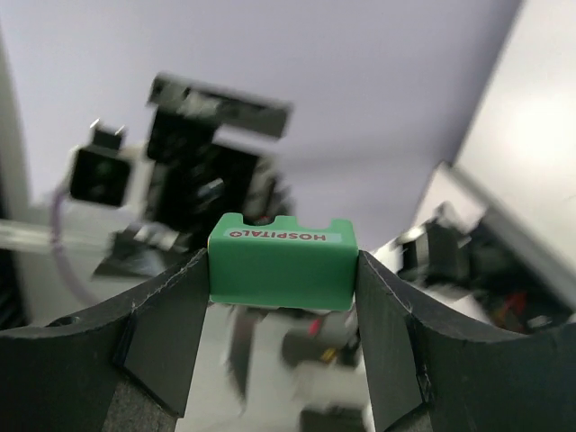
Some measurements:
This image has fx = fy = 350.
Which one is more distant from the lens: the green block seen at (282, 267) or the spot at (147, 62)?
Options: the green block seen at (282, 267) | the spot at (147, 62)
the spot at (147, 62)
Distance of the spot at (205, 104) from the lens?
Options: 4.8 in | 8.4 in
8.4 in
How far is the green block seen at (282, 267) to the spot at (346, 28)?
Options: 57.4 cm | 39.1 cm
57.4 cm
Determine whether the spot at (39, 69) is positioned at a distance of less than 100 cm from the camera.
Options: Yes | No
Yes
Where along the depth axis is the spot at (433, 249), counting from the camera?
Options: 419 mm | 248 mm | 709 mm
419 mm
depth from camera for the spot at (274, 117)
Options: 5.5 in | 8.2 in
8.2 in
